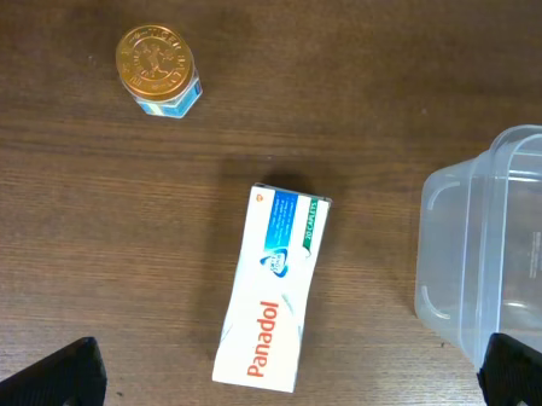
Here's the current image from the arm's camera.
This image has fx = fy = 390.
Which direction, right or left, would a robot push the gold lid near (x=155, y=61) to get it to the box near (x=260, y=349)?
right
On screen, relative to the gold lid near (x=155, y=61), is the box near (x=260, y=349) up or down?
down
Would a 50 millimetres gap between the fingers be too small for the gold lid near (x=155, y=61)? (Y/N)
N
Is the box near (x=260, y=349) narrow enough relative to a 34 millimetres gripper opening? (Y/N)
N
